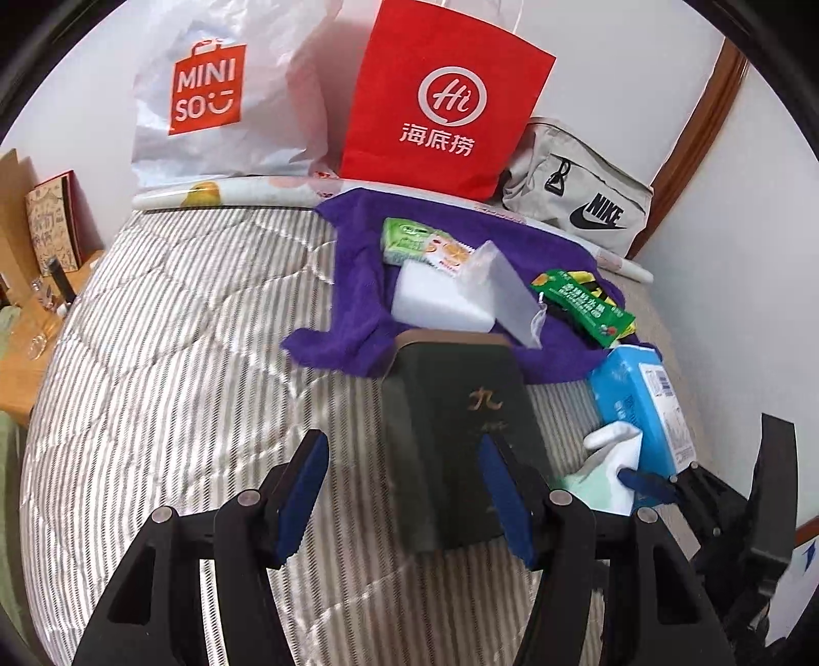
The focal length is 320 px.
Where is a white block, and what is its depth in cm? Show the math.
Location: (439, 303)
Edges: (395, 287), (495, 320)
Apparent size = √((495 - 395)² + (320 - 287)²) = 105 px
True size ≈ 8.4 cm
Distance from the camera = focal length · true size / apparent size = 320 · 8.4 / 105 = 25.6 cm
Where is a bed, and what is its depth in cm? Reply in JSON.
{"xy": [169, 328], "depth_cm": 19.8}
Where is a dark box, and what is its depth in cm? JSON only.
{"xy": [455, 440], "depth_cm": 14.8}
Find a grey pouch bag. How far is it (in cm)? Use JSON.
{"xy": [578, 204], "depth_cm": 40.1}
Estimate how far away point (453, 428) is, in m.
0.151
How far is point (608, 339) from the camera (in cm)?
27.0
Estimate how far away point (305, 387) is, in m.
0.209
